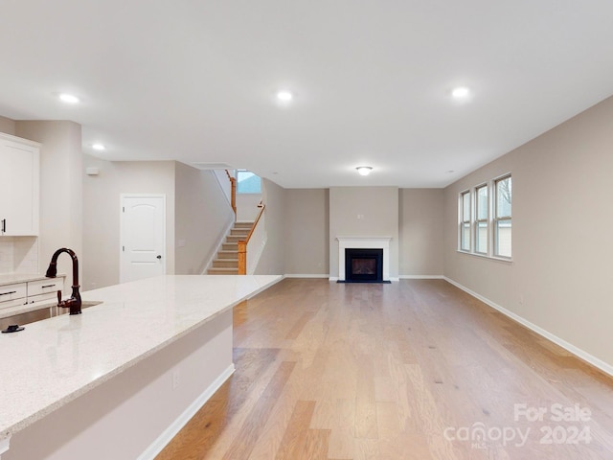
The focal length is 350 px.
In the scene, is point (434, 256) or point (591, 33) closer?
point (591, 33)

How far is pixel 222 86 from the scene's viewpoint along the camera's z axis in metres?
3.07

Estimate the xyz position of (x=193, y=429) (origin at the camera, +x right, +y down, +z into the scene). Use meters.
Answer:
(-0.76, 1.35, 2.37)

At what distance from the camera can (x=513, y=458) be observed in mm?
2082

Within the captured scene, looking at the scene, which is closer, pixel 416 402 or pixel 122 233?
pixel 416 402

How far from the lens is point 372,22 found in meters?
2.11

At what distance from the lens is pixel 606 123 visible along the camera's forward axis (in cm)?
333

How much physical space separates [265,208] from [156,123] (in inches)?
161

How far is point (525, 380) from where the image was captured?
311 centimetres

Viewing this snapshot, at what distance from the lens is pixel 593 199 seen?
3525 mm

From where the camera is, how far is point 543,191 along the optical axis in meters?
4.47

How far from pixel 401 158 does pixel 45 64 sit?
489 cm

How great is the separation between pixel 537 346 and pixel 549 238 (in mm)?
1311

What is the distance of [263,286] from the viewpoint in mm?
2869

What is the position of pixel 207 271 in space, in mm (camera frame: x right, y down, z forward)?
(-2131, 895, 7547)

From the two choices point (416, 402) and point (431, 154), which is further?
point (431, 154)

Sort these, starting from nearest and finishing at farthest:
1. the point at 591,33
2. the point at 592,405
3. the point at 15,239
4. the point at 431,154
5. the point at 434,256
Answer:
the point at 591,33, the point at 592,405, the point at 15,239, the point at 431,154, the point at 434,256

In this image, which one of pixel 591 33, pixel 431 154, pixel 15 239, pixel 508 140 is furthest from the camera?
pixel 431 154

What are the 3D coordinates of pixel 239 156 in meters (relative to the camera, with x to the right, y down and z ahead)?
(-1.11, -1.22, 5.85)

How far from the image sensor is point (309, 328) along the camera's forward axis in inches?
191

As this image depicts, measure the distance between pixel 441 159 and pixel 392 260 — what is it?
413 centimetres

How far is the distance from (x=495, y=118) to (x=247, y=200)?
836 cm

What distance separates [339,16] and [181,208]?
16.9 ft
